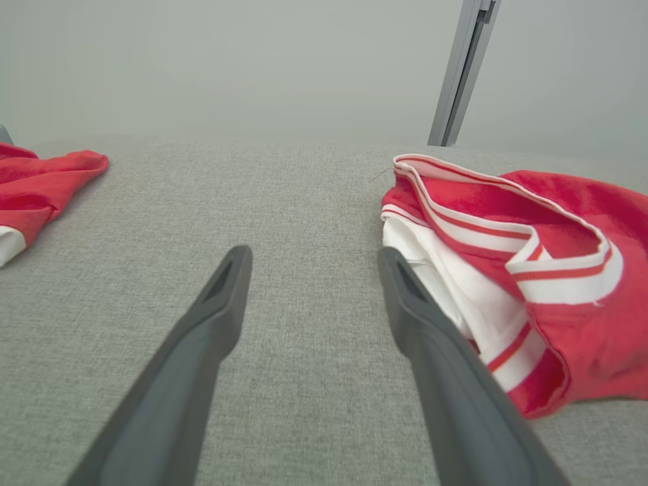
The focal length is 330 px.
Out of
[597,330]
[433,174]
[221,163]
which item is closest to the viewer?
[597,330]

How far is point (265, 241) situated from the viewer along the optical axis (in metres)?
0.23

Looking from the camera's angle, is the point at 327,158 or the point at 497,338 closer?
the point at 497,338

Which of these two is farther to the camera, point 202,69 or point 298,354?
point 202,69

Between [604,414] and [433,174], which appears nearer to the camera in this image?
[604,414]

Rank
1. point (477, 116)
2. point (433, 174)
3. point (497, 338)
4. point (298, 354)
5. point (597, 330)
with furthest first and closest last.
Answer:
1. point (477, 116)
2. point (433, 174)
3. point (298, 354)
4. point (497, 338)
5. point (597, 330)

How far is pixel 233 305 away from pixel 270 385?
90 mm

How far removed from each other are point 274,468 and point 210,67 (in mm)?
671

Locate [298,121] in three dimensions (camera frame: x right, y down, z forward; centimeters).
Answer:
(-5.1, -25.1, 67.1)

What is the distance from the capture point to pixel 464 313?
157mm

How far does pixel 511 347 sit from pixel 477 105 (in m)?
0.64

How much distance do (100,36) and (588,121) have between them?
0.97 metres

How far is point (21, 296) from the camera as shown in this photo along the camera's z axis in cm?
19.4

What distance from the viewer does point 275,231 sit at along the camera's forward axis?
24.1 cm

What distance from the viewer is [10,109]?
70.0 cm

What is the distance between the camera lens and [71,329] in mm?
178

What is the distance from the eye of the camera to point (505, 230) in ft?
0.56

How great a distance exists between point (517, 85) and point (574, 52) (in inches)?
4.11

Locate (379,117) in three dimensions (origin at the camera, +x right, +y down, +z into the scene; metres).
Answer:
(0.113, -0.254, 0.659)

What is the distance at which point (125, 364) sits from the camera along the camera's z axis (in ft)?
0.54

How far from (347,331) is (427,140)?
603 mm

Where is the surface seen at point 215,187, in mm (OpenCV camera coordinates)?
(-94, -49, 290)

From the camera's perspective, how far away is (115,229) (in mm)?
241
